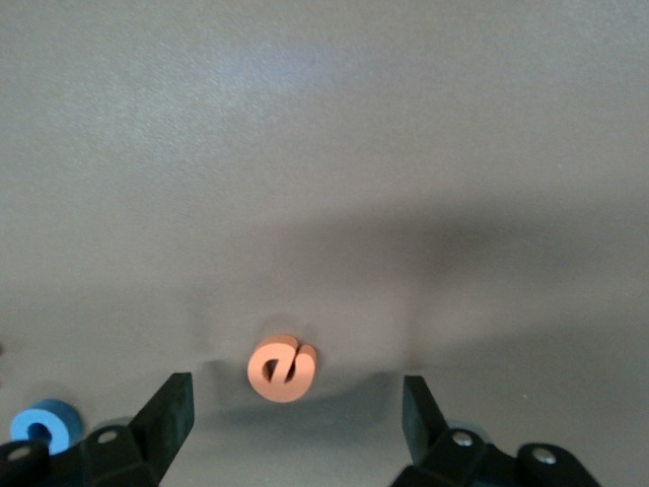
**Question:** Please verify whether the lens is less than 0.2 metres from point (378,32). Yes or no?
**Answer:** yes

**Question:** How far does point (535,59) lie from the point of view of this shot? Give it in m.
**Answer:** 0.134 metres

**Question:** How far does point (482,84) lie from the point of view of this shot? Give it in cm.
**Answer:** 13.7 centimetres

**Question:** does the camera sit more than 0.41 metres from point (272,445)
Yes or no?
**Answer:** no

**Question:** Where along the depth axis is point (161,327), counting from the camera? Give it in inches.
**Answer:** 6.3 inches

